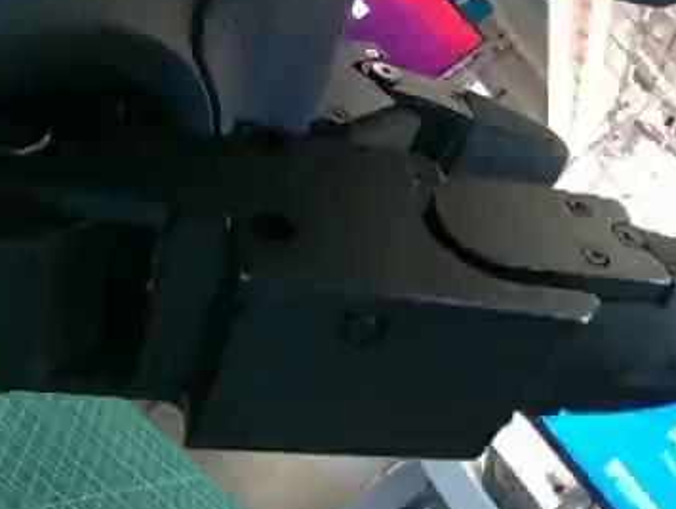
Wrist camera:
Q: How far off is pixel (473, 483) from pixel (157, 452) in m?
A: 0.679
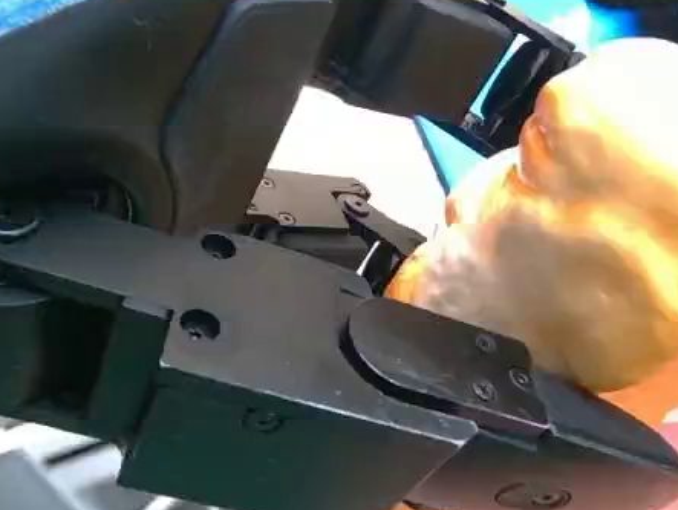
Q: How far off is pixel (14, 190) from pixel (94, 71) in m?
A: 0.014
